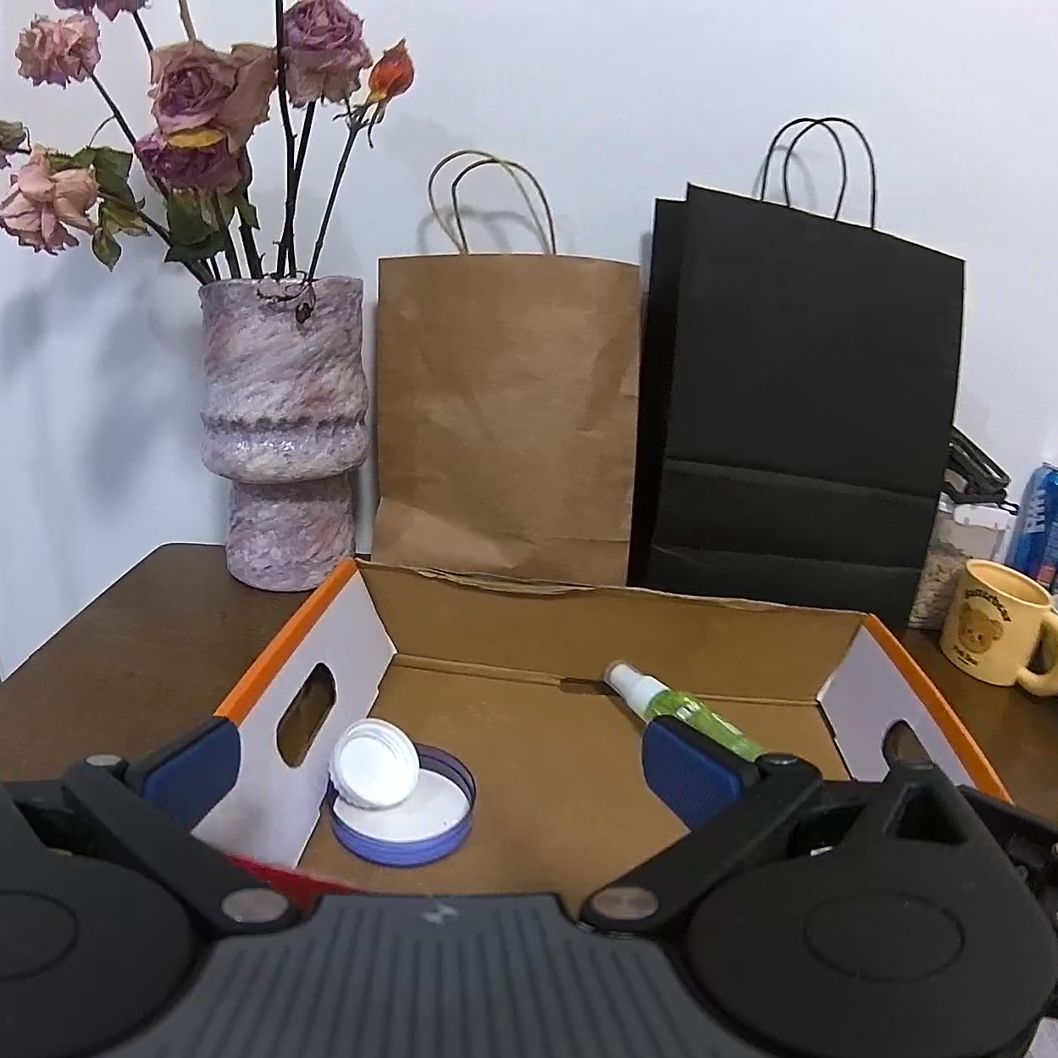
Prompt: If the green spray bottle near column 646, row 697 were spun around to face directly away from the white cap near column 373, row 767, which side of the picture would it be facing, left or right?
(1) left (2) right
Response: (2)

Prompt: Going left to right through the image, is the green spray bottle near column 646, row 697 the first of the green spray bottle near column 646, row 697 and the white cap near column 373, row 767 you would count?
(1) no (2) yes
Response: (1)

